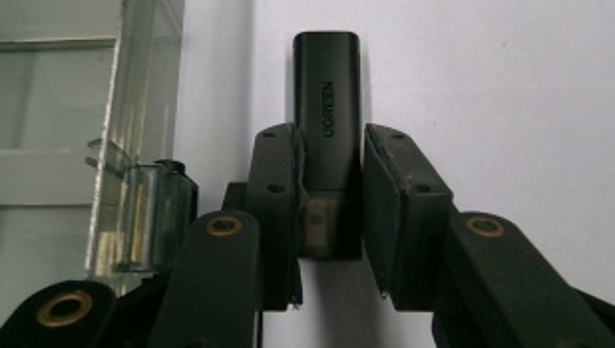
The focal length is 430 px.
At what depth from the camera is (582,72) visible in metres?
0.12

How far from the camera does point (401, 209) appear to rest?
0.07 m

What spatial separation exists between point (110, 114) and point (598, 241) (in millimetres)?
119

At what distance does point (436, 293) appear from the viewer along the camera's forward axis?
3.09 inches

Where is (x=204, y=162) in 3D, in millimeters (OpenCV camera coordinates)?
(-29, -3, 120)

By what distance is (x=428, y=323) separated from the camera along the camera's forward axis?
4.25 inches

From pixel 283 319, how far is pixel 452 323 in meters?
0.05

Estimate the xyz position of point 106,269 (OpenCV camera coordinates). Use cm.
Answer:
(-3.4, 1.6, 7.3)

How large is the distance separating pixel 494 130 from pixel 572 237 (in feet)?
0.11

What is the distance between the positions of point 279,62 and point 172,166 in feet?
0.17

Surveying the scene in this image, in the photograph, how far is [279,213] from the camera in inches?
2.99

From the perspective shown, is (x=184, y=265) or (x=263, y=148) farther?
(x=263, y=148)

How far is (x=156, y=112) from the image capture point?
110 millimetres

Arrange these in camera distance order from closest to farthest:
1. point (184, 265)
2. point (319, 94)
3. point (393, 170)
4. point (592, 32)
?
point (184, 265)
point (393, 170)
point (319, 94)
point (592, 32)

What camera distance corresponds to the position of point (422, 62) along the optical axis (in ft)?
0.41

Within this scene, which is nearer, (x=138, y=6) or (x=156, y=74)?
(x=138, y=6)

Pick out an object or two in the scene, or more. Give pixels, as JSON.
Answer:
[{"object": "clear compartment box", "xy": [6, 122]}]

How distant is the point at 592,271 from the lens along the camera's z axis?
110 mm
